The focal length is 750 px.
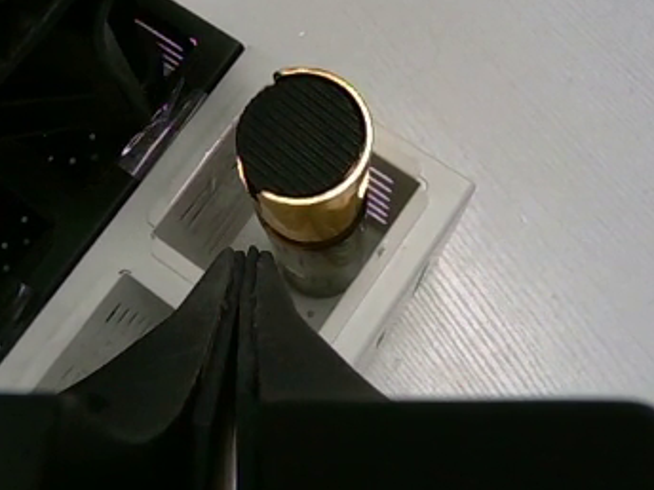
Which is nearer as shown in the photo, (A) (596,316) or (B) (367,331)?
(B) (367,331)

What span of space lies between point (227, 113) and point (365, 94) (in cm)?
15.6

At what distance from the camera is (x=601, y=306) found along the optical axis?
40.0 centimetres

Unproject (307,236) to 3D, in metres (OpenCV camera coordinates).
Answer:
(-0.007, -0.003, 0.250)

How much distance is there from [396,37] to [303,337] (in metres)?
0.364

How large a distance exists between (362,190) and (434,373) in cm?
18.1

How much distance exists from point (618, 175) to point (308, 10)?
0.201 meters

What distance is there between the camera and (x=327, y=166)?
8.40 inches

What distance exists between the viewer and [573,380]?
0.392m

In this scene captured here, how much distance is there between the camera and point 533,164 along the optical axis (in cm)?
41.7

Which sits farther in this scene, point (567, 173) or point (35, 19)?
point (567, 173)

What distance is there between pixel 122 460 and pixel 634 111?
430 mm

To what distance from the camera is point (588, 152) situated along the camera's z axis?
1.371ft

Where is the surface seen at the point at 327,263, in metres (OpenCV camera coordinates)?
(0.000, 0.006, 0.286)

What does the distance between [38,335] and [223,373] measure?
20.6 cm

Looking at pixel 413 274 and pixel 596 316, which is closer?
pixel 413 274

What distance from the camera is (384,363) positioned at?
39.6cm

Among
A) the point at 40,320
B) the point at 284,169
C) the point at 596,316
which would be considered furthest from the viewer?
the point at 596,316

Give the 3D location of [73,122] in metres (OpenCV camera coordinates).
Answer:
(-0.091, -0.044, 0.259)

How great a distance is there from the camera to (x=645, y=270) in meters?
0.404

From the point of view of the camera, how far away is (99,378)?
85mm

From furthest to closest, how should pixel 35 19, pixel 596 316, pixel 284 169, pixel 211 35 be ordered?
pixel 596 316
pixel 211 35
pixel 284 169
pixel 35 19

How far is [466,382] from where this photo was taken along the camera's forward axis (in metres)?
0.393
